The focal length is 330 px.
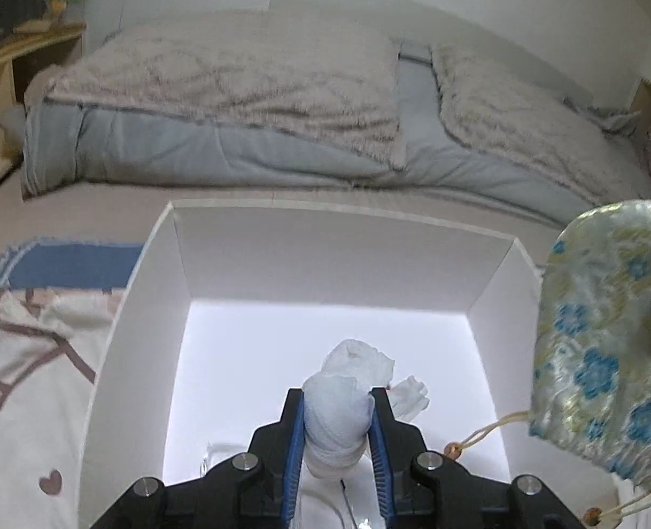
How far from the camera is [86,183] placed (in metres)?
0.476

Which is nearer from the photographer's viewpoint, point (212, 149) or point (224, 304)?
point (224, 304)

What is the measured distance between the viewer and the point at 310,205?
248 mm

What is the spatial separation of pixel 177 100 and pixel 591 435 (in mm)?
625

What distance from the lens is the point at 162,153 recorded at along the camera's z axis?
1.555 ft

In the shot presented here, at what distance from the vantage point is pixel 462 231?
0.872 feet

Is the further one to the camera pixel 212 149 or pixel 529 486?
pixel 212 149

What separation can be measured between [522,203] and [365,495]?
2.193ft

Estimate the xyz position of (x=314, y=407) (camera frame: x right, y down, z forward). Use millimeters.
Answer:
(-4, 48, 103)

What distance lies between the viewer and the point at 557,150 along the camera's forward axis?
611 mm

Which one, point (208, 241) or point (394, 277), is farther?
point (394, 277)

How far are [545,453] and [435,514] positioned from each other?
0.222m

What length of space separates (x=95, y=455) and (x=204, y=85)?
55.3 cm

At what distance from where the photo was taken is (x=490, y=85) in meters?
0.625

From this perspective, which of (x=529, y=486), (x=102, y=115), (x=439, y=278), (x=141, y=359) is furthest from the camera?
(x=102, y=115)

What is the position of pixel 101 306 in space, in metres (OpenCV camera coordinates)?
(-0.222, 0.032, 0.269)

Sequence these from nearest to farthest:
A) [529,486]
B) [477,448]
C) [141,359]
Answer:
1. [529,486]
2. [141,359]
3. [477,448]

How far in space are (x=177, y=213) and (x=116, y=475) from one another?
18.8 cm

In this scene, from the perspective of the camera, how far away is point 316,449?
0.105 metres

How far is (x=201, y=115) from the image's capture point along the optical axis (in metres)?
0.488

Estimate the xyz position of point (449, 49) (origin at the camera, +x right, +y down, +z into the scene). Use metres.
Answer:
(0.319, -0.596, 0.703)

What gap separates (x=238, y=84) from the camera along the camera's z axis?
1.640 feet

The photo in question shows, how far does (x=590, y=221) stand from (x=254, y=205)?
0.214 m
